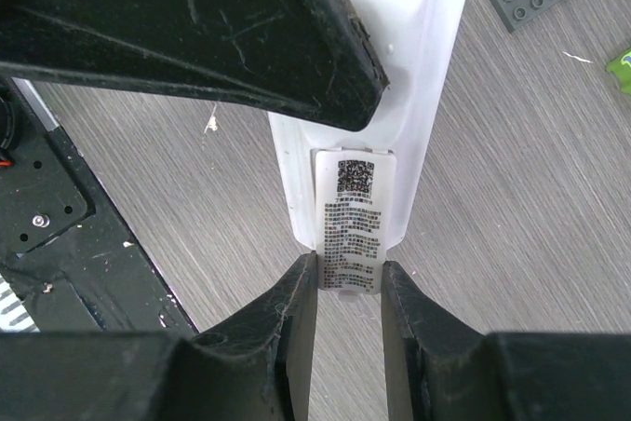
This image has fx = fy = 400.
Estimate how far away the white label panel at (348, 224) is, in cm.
12.8
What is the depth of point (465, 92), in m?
0.318
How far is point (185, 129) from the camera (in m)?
0.312
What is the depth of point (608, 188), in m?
0.328
